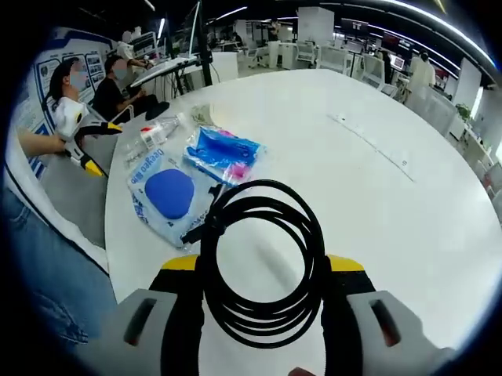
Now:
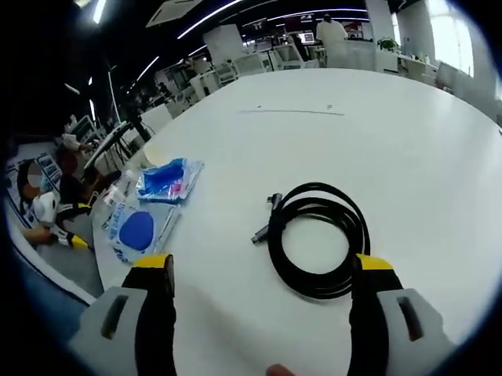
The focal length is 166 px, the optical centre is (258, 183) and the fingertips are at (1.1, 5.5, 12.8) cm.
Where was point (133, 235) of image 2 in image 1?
[164, 196]
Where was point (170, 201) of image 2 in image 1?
[224, 183]
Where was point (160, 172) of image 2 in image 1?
[223, 143]
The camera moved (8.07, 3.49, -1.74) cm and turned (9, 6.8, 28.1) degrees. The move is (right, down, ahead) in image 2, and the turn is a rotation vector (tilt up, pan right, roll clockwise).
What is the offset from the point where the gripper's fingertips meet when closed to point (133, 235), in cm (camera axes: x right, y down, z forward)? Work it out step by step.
Match in image 1: (164, 196)
Lens distortion: too large to triangulate
Depth by eye ≈ 21.8 cm
Right of the camera ≈ -21.8 cm
Down from the camera ≈ 9.1 cm
From the fingertips = (right, down, depth) - fingertips = (-21.8, 9.1, 21.8) - (1.1, 5.5, 12.8) = (-22.9, 3.6, 9.0) cm
If I closed now, would that point be between the fingertips? no
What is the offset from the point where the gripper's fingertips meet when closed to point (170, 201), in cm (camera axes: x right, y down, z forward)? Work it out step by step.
Match in image 1: (224, 183)
Lens distortion: too large to triangulate
Depth by eye ≈ 24.2 cm
Right of the camera ≈ -14.3 cm
Down from the camera ≈ 3.0 cm
From the fingertips = (right, down, depth) - fingertips = (-14.3, 3.0, 24.2) - (1.1, 5.5, 12.8) = (-15.4, -2.5, 11.4) cm
If I closed now, would that point be between the fingertips? no
